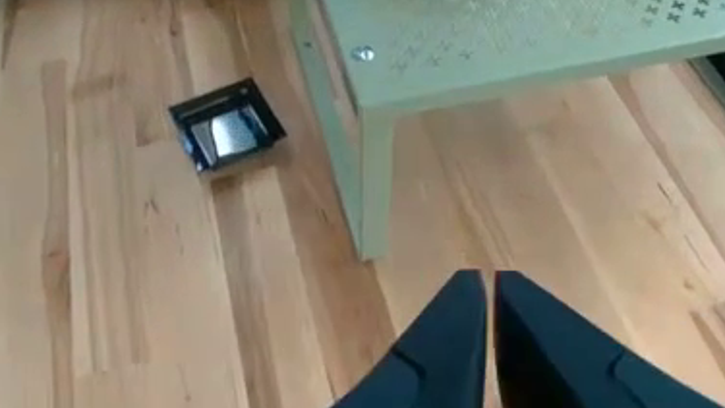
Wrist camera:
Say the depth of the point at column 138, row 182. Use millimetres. 431 millimeters
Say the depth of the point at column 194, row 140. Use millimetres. 435 millimeters
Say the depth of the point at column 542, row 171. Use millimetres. 430 millimeters
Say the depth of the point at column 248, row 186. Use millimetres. 429 millimeters
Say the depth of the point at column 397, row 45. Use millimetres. 284 millimeters
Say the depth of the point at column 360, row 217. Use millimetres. 350 millimeters
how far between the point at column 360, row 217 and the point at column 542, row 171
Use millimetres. 153 millimeters
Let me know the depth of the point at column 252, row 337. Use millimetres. 372 millimeters
